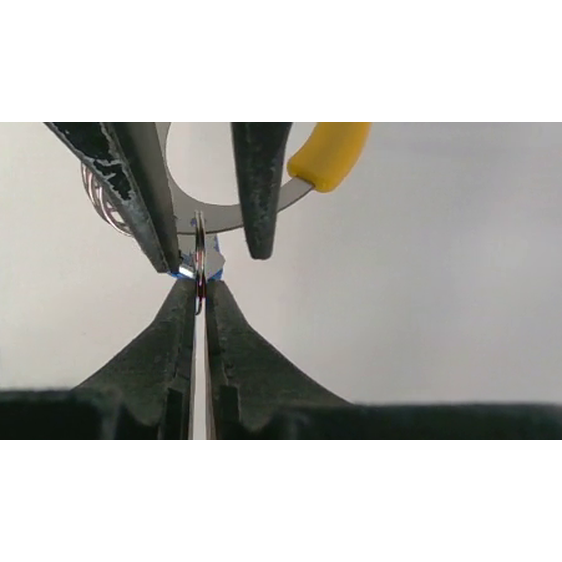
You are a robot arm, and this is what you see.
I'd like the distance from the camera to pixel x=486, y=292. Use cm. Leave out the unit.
46.8

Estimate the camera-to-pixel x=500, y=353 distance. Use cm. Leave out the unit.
51.1

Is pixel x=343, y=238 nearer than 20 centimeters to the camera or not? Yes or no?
No

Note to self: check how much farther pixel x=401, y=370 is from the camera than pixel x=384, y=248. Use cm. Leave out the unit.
7.3

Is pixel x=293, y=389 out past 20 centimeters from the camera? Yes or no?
No

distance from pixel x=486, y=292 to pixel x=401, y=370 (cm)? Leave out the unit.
9.6

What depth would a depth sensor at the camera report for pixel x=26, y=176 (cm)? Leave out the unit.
30.4

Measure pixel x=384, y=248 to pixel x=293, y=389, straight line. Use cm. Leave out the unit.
34.4

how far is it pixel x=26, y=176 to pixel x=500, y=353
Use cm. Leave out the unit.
42.1

